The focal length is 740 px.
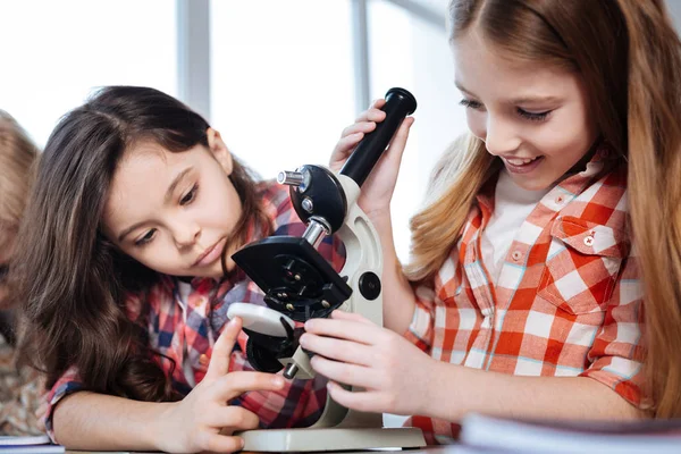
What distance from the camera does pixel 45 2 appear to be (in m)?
2.12

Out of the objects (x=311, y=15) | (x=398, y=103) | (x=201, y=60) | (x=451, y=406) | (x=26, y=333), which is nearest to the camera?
(x=451, y=406)

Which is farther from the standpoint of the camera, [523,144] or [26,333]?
[26,333]

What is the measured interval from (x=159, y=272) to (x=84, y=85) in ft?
3.13

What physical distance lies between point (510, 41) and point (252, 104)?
196 cm

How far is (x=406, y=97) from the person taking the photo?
1.12 metres

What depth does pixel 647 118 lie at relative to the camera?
0.94 m

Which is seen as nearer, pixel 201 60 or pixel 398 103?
pixel 398 103

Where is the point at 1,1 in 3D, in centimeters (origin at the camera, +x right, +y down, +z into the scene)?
(-93, -62, 203)

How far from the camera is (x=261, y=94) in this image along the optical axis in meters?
2.86

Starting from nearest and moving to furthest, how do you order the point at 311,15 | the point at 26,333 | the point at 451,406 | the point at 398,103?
the point at 451,406 → the point at 398,103 → the point at 26,333 → the point at 311,15

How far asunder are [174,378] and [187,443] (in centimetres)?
45

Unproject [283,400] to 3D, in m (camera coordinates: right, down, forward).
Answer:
(-0.10, 0.31, 1.32)

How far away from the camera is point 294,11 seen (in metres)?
3.06

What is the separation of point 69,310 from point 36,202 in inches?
7.8

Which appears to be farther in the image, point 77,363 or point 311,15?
point 311,15

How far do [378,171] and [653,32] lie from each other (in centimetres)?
46

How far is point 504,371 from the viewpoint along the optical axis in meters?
1.08

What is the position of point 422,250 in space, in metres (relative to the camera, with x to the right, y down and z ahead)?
(0.14, 0.04, 1.25)

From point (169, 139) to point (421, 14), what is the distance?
2435mm

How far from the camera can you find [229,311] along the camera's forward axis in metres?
0.86

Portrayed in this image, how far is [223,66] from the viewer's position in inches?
105

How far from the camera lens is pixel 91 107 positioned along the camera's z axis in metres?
1.31
